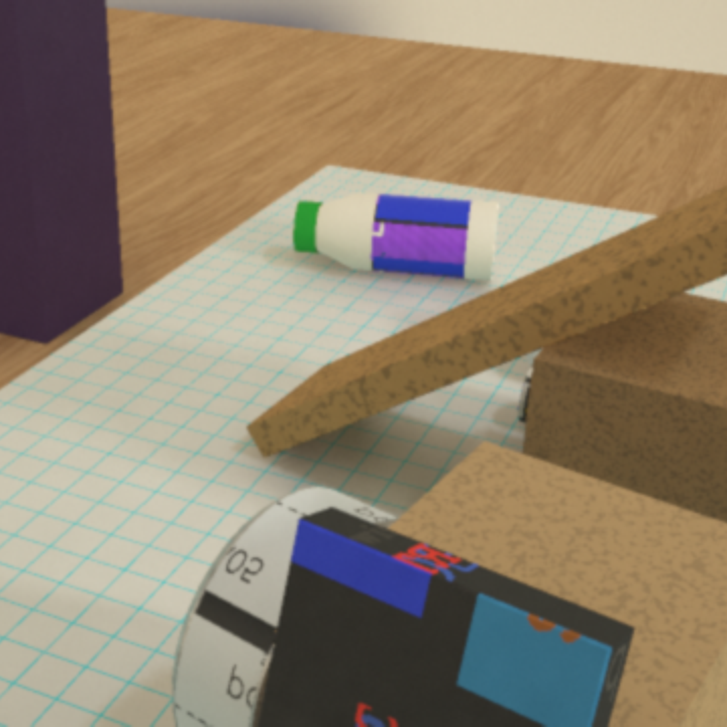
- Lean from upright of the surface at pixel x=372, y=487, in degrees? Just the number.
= 90
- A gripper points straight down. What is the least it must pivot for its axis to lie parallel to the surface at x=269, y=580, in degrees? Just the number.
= 60
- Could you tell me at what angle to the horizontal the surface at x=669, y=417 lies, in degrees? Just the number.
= 90
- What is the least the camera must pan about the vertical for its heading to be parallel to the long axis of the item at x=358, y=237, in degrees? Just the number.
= 83
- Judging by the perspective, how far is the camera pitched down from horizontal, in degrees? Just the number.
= 27
